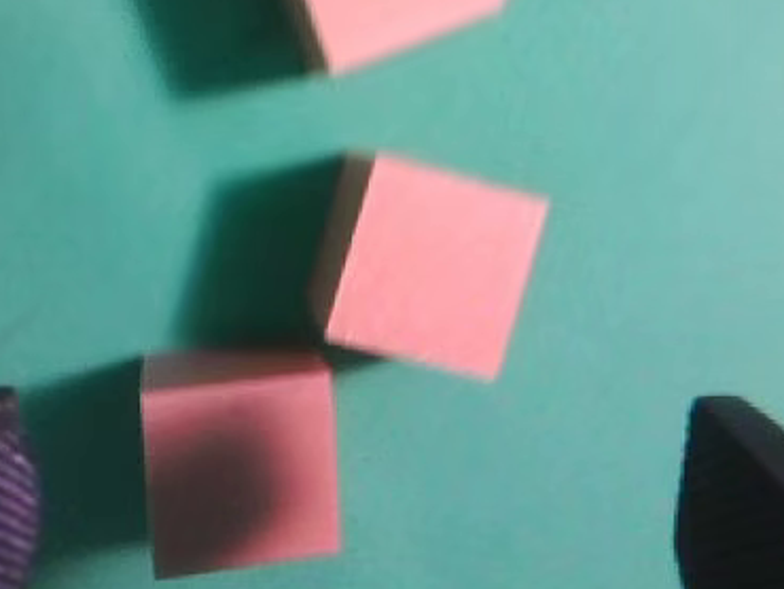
Quick check: the shaded cube wider than 70 millimetres?
(A) Yes
(B) No
=> B
How far does the camera sit from the shaded cube?
(A) 176 millimetres
(B) 93 millimetres
(C) 331 millimetres
=> A
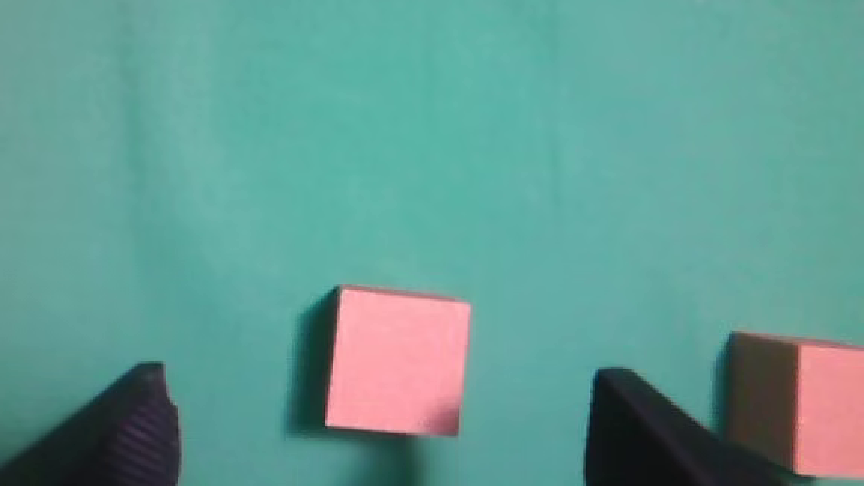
Quick check: the cube wider than 50 millimetres?
(A) Yes
(B) No
=> B
How far does the camera sit from the cube?
(A) 75 millimetres
(B) 158 millimetres
=> B
